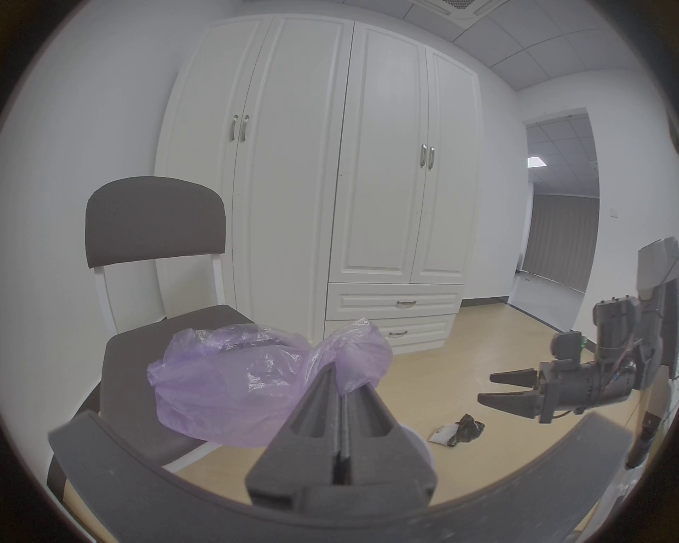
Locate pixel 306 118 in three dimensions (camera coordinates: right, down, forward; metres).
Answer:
(-0.126, -0.596, 0.575)

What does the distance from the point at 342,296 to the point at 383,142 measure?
681 mm

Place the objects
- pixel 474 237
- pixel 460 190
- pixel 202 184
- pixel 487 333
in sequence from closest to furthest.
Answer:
1. pixel 202 184
2. pixel 460 190
3. pixel 474 237
4. pixel 487 333

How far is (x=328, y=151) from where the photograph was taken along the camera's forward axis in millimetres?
630

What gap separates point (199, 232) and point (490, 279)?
2463mm

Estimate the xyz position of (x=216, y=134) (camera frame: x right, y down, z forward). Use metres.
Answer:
(-0.479, -0.539, 0.524)

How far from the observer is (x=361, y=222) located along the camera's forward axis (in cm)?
73.4

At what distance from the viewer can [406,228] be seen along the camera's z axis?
0.777 m

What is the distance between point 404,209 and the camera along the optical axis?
29.52 inches

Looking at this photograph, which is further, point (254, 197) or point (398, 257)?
point (398, 257)

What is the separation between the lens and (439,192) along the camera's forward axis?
0.755m

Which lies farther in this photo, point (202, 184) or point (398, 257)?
point (398, 257)

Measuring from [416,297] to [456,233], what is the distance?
15.25 inches

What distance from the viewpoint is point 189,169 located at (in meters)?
0.540

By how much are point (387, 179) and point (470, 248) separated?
60.6 cm

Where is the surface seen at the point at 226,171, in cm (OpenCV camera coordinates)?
(-43.2, -38.6, 57.9)

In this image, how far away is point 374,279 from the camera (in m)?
0.811

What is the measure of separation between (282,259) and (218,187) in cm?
38.7

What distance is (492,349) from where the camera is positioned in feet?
3.298

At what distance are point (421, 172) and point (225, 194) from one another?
2.715 ft

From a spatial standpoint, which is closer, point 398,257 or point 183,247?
point 183,247

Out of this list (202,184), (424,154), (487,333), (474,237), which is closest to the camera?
(202,184)

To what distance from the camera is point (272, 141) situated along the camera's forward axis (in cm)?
58.1
